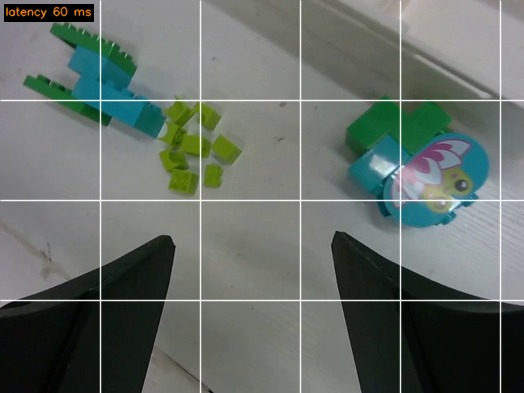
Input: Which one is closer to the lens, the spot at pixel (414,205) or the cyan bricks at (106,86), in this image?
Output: The nearer one is the spot at pixel (414,205).
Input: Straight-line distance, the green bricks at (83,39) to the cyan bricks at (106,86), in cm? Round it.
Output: About 5 centimeters apart.
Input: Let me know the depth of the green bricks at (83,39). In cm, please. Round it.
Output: It's roughly 25 centimeters from the lens.
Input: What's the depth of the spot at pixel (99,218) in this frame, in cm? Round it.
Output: The depth is 26 centimeters.
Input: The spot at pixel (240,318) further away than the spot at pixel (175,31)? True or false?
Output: false
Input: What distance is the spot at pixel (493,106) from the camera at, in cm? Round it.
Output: Somewhere near 17 centimeters.
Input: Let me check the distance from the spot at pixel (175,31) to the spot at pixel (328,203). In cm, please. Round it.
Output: The distance is about 19 centimeters.
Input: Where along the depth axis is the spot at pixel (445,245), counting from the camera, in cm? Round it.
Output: Roughly 21 centimeters from the viewpoint.
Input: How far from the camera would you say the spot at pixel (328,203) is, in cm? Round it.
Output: Approximately 23 centimeters.
